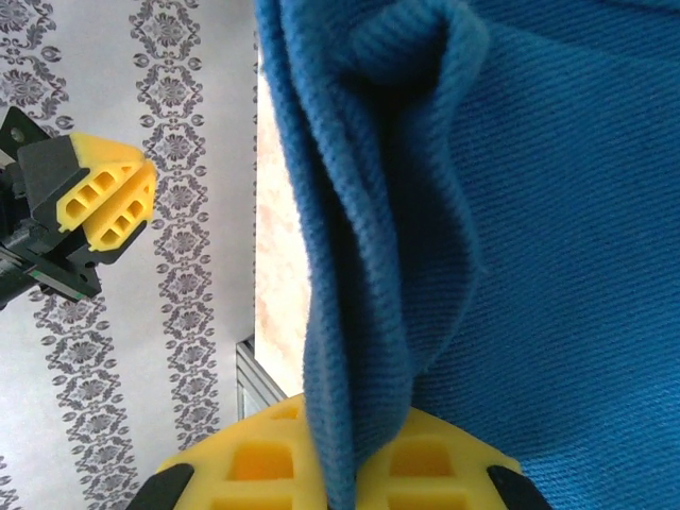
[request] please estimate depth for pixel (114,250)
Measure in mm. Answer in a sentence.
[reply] Pixel (114,250) sits about 271mm away.
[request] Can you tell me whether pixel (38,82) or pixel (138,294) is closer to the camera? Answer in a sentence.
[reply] Pixel (38,82) is closer to the camera.
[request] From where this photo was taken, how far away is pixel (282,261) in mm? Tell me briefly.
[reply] Close to 477mm.
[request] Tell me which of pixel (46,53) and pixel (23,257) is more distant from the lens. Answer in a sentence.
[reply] I think pixel (46,53).
